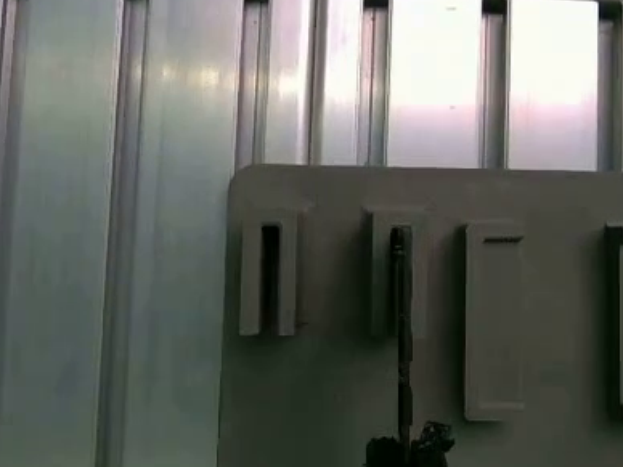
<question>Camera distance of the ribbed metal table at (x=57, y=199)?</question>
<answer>about 20.8 centimetres</answer>
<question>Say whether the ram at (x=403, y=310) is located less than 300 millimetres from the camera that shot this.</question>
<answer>yes</answer>
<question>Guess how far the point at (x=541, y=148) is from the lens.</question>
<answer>about 20.2 centimetres</answer>
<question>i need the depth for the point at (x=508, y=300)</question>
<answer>about 19.0 centimetres</answer>
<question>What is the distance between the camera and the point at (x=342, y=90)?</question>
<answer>about 20.5 centimetres</answer>
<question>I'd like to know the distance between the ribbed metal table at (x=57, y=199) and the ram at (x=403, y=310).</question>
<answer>about 11.7 centimetres</answer>
